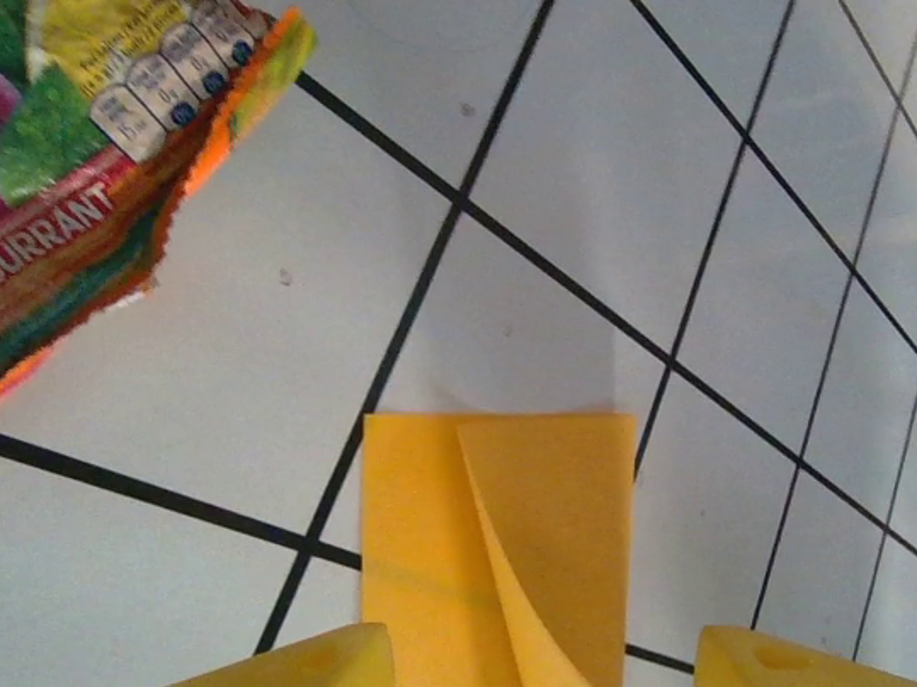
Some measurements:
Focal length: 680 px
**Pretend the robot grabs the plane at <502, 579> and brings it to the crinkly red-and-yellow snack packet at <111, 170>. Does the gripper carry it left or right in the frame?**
left

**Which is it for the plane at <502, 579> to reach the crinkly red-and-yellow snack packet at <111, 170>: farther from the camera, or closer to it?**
closer

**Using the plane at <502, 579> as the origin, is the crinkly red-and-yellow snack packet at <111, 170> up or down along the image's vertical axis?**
up

